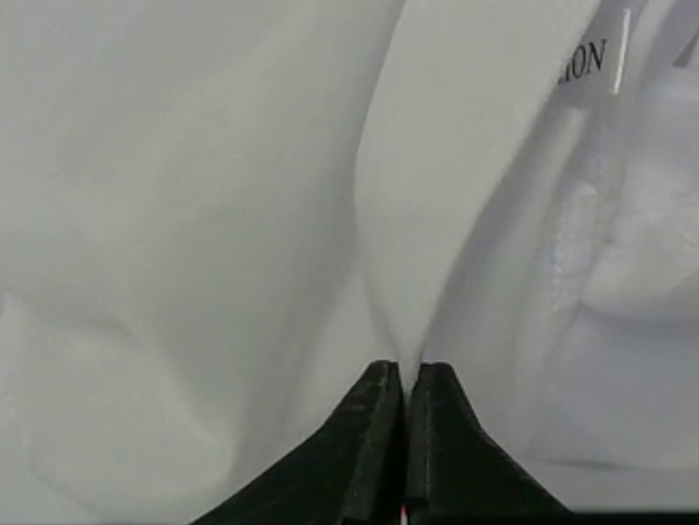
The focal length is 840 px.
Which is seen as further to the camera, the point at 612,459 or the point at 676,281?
the point at 612,459

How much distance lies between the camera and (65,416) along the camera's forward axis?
0.230 meters

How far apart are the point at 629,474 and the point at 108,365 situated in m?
0.139

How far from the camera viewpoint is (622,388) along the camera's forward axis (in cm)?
20.1

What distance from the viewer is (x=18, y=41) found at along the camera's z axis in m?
0.207

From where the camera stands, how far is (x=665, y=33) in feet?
0.631

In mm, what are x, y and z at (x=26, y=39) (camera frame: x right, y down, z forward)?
(-75, -52, 207)

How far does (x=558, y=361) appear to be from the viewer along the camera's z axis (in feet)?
0.640

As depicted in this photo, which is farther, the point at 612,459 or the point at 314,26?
the point at 612,459

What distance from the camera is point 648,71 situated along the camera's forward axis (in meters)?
0.193

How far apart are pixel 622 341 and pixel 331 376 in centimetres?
7.0

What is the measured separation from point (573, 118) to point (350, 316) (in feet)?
0.206

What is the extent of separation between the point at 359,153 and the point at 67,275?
2.97 inches

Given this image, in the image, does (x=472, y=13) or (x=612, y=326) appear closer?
(x=472, y=13)

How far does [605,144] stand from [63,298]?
13.0cm

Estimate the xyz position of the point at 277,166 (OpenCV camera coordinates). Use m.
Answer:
(-0.014, -0.020, 0.176)

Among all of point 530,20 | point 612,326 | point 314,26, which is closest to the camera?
point 530,20

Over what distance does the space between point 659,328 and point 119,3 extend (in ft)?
0.479

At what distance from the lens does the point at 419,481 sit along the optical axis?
0.091 metres

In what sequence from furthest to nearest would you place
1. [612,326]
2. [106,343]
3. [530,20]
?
[106,343] → [612,326] → [530,20]

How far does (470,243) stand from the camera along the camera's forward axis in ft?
0.500

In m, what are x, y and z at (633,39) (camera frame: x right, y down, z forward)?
(0.064, -0.050, 0.183)

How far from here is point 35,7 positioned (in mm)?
208
